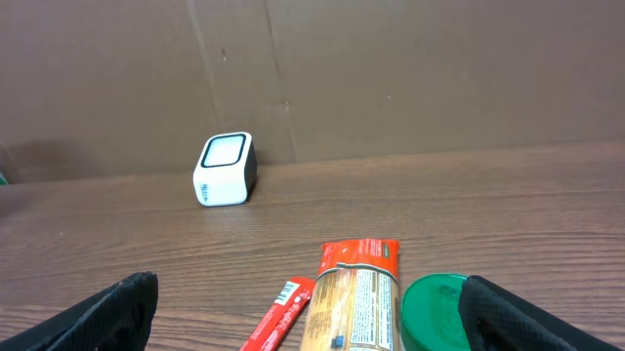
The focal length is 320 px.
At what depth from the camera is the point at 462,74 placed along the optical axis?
0.525 meters

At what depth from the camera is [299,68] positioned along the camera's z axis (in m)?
0.572

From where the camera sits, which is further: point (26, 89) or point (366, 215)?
point (26, 89)

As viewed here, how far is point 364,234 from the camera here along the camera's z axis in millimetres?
405

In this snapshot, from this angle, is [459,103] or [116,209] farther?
[116,209]

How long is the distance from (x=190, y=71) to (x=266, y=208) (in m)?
0.319

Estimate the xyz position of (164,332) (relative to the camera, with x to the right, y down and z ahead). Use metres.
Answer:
(-0.145, 0.159, 0.314)

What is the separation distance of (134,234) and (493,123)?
626mm

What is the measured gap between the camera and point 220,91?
2.036 ft

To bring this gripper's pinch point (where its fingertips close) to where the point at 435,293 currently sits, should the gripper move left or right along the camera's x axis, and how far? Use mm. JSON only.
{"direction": "right", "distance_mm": 82}

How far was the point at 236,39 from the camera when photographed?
57.0cm

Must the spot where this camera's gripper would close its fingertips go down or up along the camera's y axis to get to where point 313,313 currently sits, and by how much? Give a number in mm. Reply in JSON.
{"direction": "down", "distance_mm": 87}

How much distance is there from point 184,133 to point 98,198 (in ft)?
0.717

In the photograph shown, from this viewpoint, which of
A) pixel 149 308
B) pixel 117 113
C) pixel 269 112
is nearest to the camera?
pixel 149 308

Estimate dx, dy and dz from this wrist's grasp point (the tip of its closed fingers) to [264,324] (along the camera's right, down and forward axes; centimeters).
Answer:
(-4.2, 10.4, 19.7)

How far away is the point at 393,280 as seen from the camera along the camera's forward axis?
0.957ft

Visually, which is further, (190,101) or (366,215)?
(190,101)

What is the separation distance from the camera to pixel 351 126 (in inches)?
23.65

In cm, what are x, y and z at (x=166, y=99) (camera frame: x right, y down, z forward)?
(-29.6, -15.4, 65.2)

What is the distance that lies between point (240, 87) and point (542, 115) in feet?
1.755

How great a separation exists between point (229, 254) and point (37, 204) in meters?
0.545

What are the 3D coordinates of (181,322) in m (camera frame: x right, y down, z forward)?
(-0.132, 0.152, 0.323)

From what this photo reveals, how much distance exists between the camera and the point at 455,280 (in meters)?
0.213

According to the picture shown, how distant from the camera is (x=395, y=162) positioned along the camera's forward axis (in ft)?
1.902

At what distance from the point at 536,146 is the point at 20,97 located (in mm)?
1084

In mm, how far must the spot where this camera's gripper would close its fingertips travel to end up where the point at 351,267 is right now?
215

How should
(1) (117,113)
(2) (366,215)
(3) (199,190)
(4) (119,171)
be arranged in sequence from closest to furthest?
(2) (366,215)
(3) (199,190)
(1) (117,113)
(4) (119,171)
